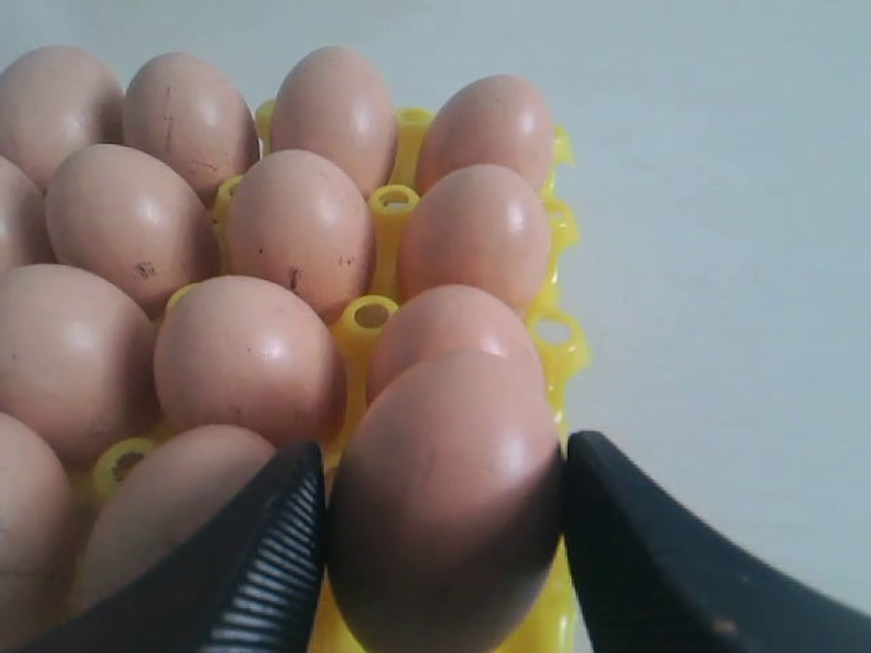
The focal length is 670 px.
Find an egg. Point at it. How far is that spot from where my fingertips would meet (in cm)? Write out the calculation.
Where the fingertips would meet: pixel (441, 489), depth ≈ 12.0 cm
Egg: pixel (334, 112), depth ≈ 20.6 cm
Ahead = object depth − fingertip depth = 20.6 − 12.0 = 8.6 cm
Right of the fingertips ≈ -3.2 cm
Down from the fingertips ≈ -9.2 cm
Straight-line distance = √(ahead² + right² + down²) = √(8.6² + (-3.2)² + (-9.2)²) = 13.0 cm
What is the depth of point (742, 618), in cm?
6.5
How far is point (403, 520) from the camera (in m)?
0.10
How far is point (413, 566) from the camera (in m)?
0.10
